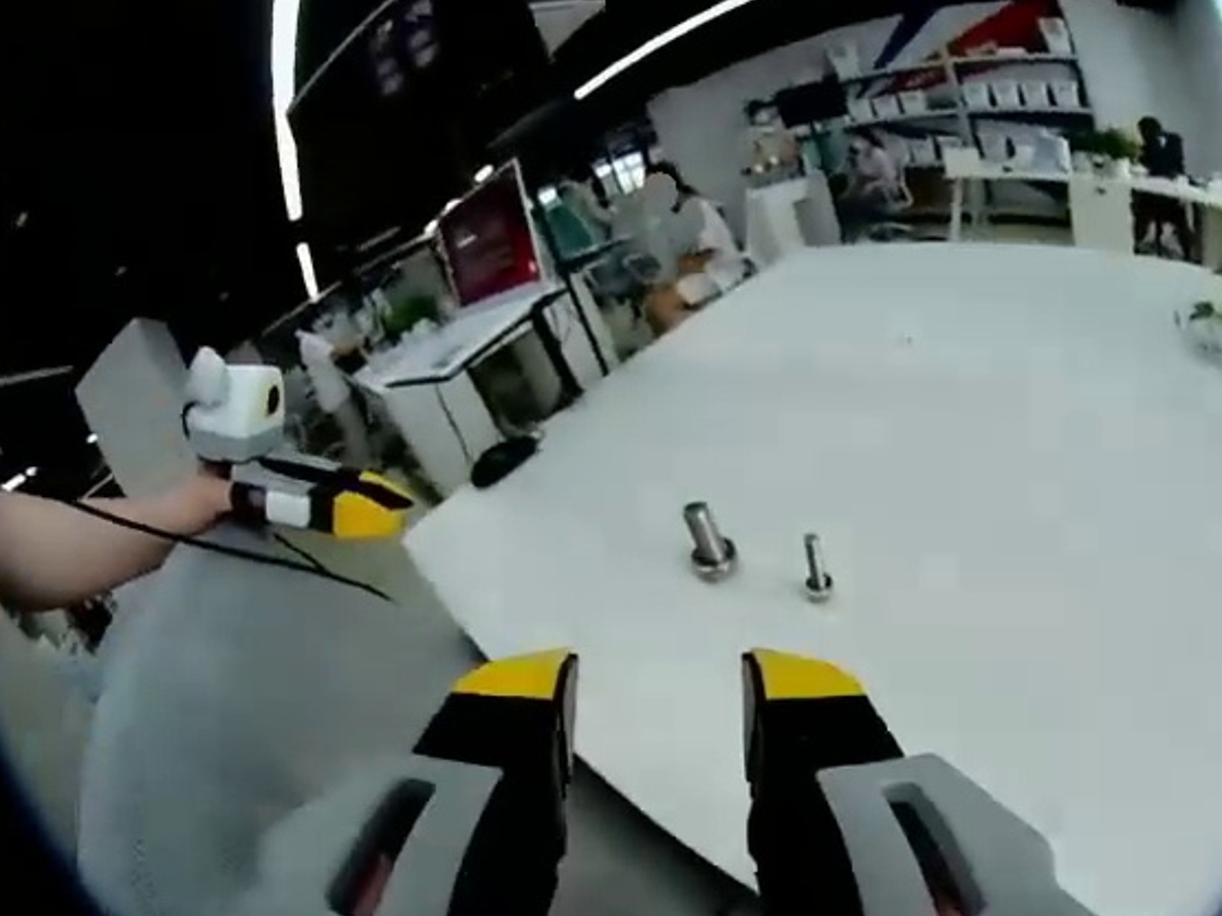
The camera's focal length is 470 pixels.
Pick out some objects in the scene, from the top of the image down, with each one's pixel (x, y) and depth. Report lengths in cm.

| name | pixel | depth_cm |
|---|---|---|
| white desk | [782, 219] | 325.6 |
| computer monitor | [489, 243] | 81.4 |
| white desk | [423, 384] | 70.7 |
| black computer mouse | [498, 461] | 65.4 |
| silver metal screw | [714, 555] | 34.4 |
| silver metal screw | [817, 582] | 29.3 |

